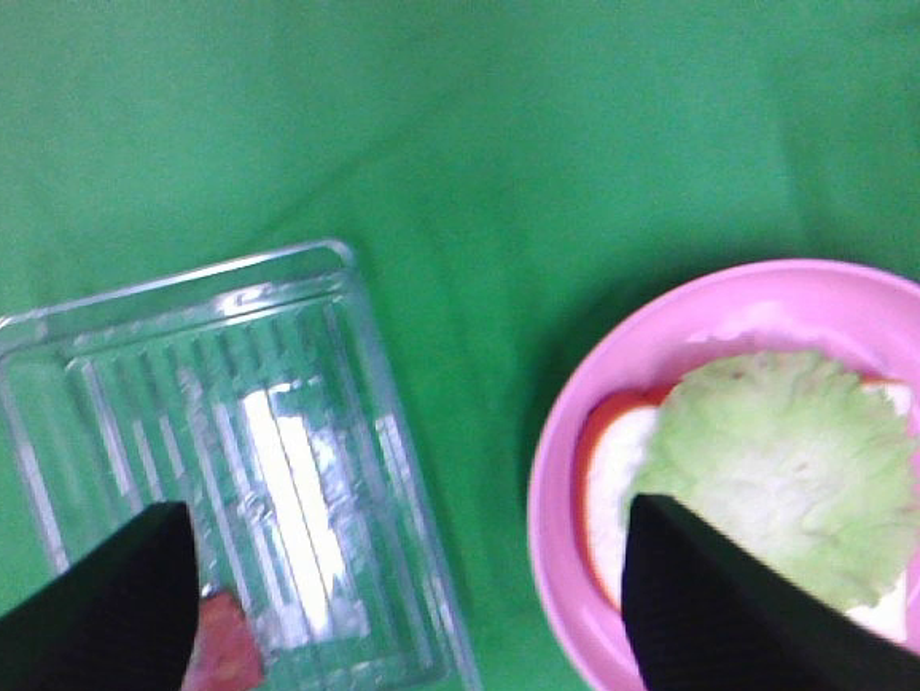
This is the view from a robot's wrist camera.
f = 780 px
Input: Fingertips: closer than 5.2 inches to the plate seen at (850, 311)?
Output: no
